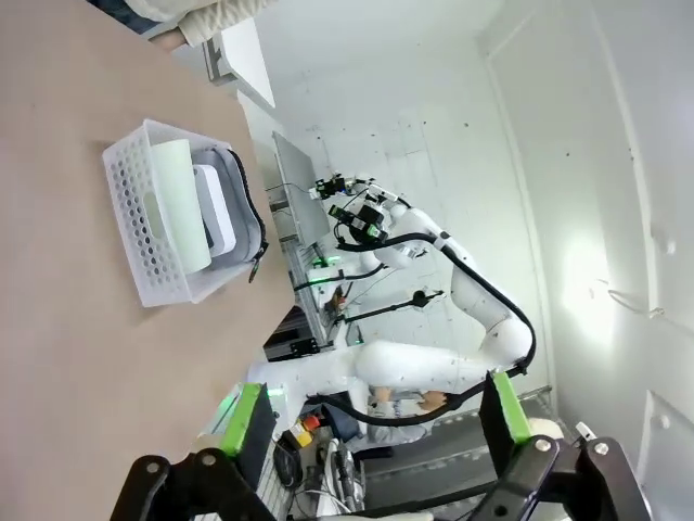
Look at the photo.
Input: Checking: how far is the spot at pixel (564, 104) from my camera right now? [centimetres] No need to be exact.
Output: 238
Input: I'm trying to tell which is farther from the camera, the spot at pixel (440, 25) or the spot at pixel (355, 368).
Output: spot at pixel (440, 25)
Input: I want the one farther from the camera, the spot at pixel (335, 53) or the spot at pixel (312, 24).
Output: spot at pixel (335, 53)
